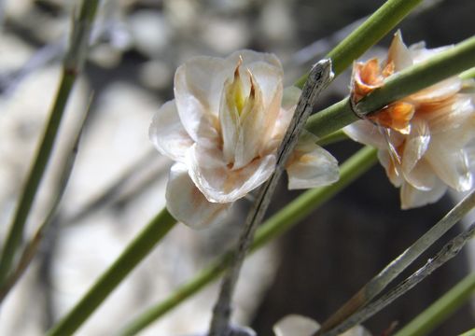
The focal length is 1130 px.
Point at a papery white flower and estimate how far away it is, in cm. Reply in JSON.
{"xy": [230, 134], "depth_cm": 8.6}
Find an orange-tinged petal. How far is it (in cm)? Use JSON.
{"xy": [190, 201], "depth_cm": 8.6}
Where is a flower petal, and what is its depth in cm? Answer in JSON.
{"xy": [225, 175], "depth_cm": 8.6}
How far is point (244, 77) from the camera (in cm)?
8.6
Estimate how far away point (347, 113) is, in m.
0.08
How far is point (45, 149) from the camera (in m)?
0.10
